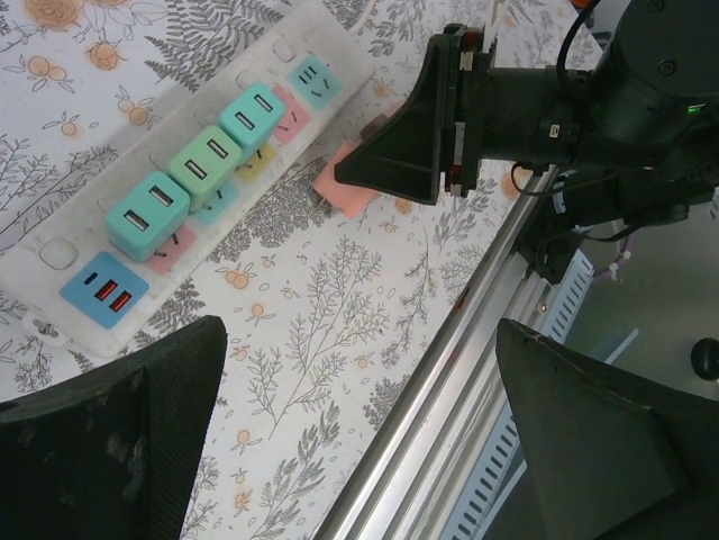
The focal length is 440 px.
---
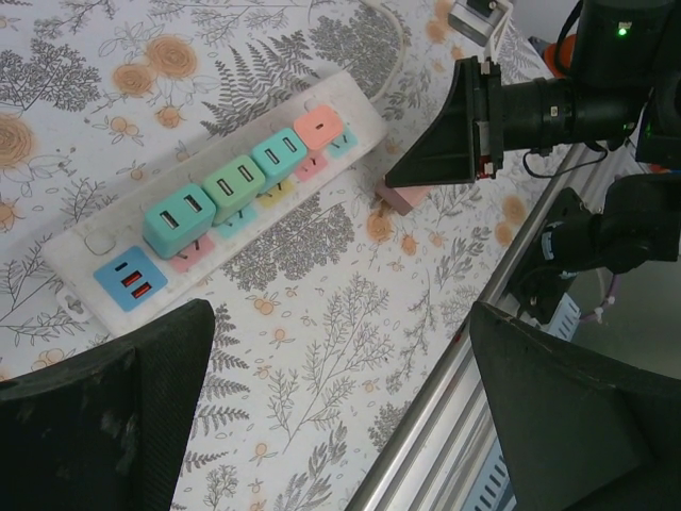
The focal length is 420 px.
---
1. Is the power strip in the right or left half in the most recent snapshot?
left
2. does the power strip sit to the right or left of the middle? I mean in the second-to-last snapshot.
left
